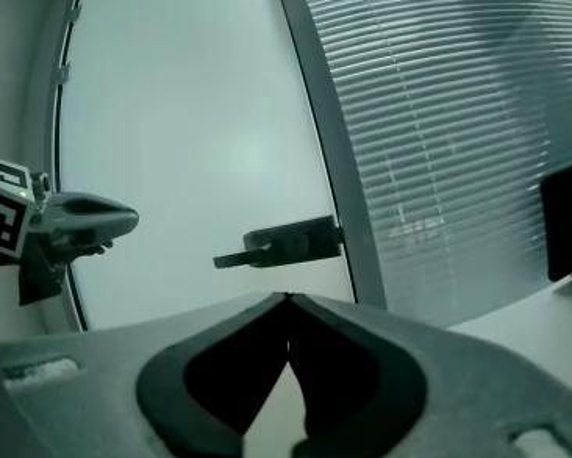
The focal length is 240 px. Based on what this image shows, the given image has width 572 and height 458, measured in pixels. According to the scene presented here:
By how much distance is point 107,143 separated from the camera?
1.782 ft

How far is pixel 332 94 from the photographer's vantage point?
1.328ft

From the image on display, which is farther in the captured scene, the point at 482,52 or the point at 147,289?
the point at 147,289

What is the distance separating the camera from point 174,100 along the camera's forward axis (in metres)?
0.481

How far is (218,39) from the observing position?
0.435m

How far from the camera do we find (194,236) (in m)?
0.522

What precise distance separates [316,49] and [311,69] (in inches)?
2.00

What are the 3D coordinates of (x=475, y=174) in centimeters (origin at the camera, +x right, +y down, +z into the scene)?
(38.1, -9.1, 38.4)

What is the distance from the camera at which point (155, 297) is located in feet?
1.890

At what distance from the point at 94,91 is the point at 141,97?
9.26 inches

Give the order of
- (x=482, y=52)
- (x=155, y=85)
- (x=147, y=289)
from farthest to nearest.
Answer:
1. (x=147, y=289)
2. (x=155, y=85)
3. (x=482, y=52)

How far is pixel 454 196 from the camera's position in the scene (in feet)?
1.311

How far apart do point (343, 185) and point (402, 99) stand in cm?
21.5

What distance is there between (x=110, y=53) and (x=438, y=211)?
100.0cm

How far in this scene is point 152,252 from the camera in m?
0.555

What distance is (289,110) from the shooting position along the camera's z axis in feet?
1.428

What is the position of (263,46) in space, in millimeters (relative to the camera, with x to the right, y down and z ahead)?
(-54, -402, 419)

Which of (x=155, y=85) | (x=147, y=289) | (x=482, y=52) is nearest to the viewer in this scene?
(x=482, y=52)

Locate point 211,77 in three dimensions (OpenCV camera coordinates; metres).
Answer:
(-0.177, -0.342, 0.454)

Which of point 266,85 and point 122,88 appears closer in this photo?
point 266,85

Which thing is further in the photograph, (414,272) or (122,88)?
(122,88)

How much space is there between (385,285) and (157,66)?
29.78 inches

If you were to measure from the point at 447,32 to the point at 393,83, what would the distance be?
0.202 m
